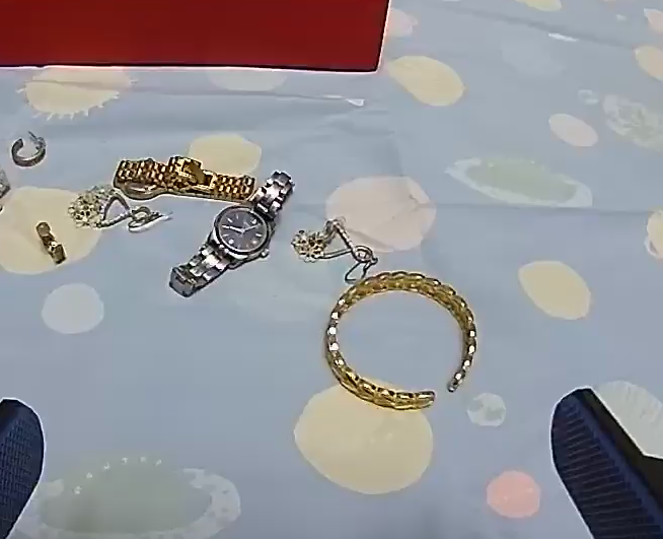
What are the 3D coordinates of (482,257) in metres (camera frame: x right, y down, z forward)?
(0.065, -0.005, 0.264)

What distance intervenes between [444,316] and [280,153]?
11.3 centimetres

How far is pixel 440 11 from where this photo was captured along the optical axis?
1.302 feet

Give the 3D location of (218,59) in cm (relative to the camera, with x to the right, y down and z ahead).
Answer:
(-6.3, -11.7, 33.2)

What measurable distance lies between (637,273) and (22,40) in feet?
1.145

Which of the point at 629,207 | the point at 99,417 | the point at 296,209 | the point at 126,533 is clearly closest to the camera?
the point at 126,533

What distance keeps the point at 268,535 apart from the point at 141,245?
0.131 m

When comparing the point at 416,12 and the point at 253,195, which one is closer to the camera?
the point at 253,195

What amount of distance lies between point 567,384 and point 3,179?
0.265 meters

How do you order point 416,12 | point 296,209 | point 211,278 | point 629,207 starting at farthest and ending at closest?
point 416,12, point 629,207, point 296,209, point 211,278

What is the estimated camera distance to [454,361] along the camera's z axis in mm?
232

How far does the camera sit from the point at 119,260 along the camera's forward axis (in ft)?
0.810

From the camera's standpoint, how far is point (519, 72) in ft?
1.184

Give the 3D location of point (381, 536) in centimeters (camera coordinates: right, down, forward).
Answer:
(1.7, 8.6, 18.8)

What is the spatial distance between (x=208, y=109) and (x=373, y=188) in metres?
0.097

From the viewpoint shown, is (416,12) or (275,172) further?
(416,12)

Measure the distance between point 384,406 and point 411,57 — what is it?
0.226m

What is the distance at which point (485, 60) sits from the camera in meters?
0.365

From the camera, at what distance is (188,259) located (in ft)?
0.825

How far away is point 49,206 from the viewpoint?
0.261m

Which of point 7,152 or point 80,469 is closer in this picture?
point 80,469

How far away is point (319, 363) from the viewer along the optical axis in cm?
22.7

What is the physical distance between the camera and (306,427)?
0.691 ft
